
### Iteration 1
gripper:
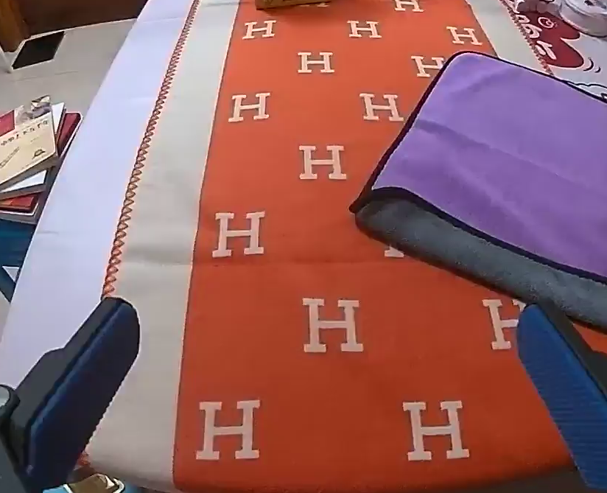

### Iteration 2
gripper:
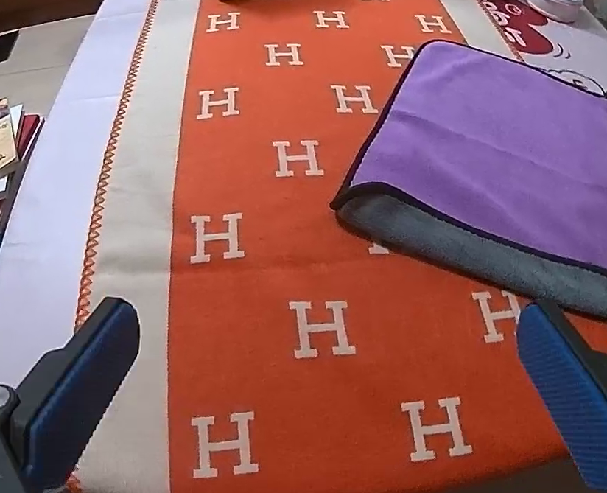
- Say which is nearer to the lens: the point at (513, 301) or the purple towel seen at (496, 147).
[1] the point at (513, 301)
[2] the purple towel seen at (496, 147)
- [1] the point at (513, 301)
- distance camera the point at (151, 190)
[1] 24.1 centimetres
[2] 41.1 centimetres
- [2] 41.1 centimetres
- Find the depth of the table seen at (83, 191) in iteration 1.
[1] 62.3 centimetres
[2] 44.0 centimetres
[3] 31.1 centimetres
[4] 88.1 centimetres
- [2] 44.0 centimetres
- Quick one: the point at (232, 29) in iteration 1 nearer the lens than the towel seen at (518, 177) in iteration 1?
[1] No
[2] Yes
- [1] No
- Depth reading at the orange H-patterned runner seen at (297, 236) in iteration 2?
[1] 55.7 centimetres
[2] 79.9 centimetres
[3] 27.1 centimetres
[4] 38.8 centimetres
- [4] 38.8 centimetres
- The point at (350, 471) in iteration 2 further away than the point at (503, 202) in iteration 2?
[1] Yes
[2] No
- [2] No
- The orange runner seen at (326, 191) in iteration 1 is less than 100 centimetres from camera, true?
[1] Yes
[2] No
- [1] Yes
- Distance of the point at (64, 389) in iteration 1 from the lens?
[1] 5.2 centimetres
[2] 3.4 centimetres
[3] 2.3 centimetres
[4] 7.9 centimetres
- [4] 7.9 centimetres
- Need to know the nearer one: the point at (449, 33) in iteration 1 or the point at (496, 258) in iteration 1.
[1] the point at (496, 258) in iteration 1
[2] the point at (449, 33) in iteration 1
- [1] the point at (496, 258) in iteration 1
